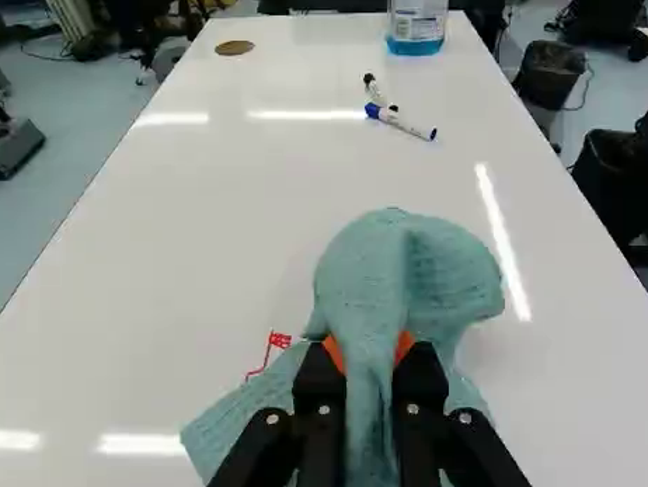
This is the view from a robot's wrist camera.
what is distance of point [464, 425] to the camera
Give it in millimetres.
109
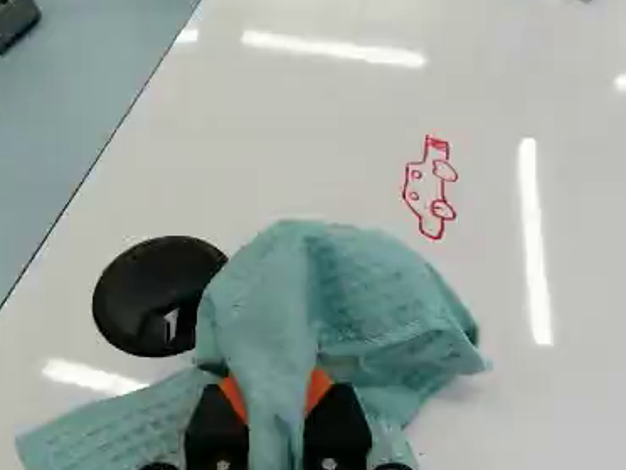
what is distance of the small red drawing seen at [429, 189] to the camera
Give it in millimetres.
315
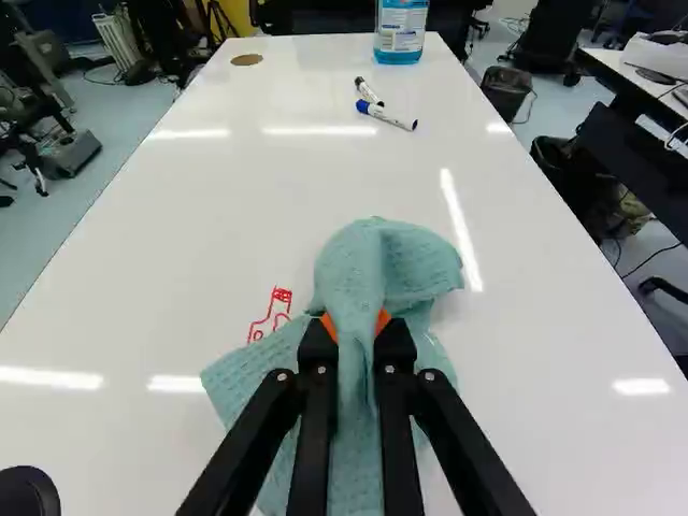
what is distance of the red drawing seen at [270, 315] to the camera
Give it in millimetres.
231
